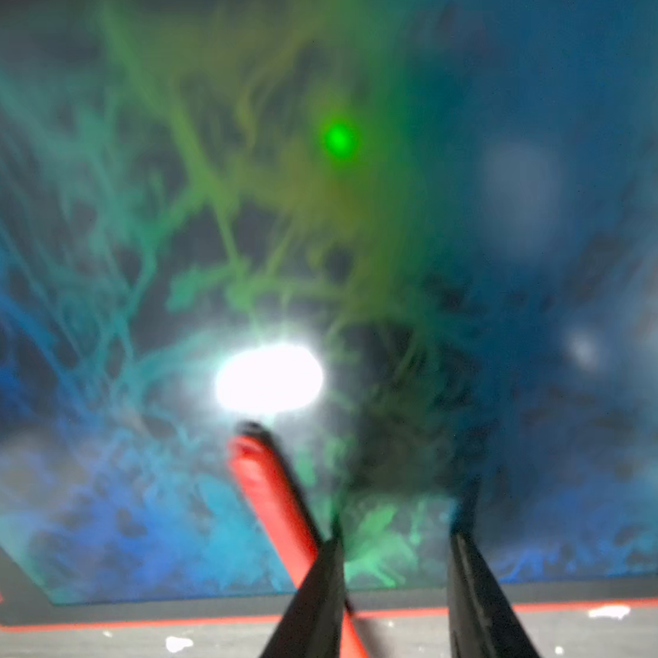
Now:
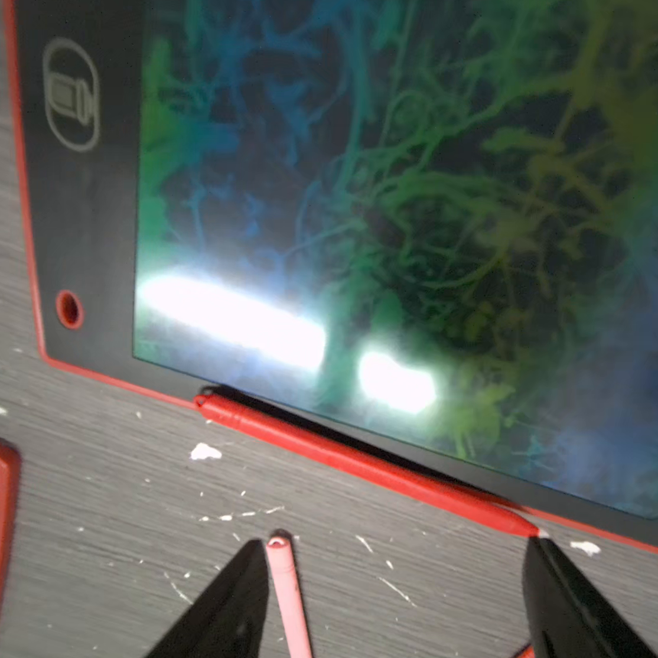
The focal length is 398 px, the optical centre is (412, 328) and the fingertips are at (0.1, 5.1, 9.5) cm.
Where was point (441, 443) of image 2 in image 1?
[361, 580]
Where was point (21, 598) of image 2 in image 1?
out of view
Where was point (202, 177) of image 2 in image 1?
out of view
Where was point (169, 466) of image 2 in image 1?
out of view
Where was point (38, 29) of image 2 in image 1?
out of view
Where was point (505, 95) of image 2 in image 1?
[148, 248]
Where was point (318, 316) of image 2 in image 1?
[159, 520]
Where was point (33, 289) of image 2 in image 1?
out of view
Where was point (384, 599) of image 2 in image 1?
out of view
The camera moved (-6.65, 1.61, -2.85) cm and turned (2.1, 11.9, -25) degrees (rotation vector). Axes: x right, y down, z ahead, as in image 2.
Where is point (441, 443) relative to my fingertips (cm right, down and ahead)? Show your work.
Match in image 1: (361, 580)
Lens distortion: small
Without the rotation = (361, 580) rotated by (-2.1, -11.9, 25) degrees = (155, 553)
Shift in x = 155 - 441 = -286 px
Pixels from centre = 155 - 412 = -257 px
Depth = (focal length · move right - pixels from centre · move ahead) / shift = (398 · (-6.65) - (-257) · (-2.85)) / (-286) = (-2646.7 - 732.45) / (-286) = -3379.15 / (-286) = 11.8 cm
Right of the camera ≈ 0.9 cm
Down from the camera ≈ 3.2 cm
From the fingertips = (right, down, depth) - fingertips = (0.9, 3.2, 11.8) - (0.1, 5.1, 9.5) = (0.8, -1.9, 2.3) cm
Between the fingers? no
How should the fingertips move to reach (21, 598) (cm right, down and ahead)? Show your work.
Match in image 1: out of view, so can't triangulate
Depth by eye ≈ 17.4 cm
Right of the camera ≈ -17.2 cm
Down from the camera ≈ 11.1 cm
From the fingertips = (right, down, depth) - fingertips = (-17.2, 11.1, 17.4) - (0.1, 5.1, 9.5) = (-17.3, 6.0, 7.9) cm
Between the fingers? no
